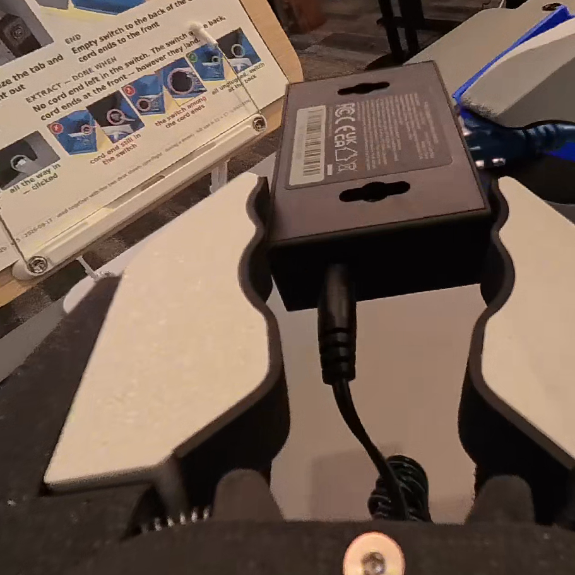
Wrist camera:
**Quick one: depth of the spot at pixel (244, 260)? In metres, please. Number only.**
0.099

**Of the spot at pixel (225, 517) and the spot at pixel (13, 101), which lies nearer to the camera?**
spot at pixel (225, 517)

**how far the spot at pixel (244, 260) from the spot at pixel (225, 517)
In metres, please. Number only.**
0.047

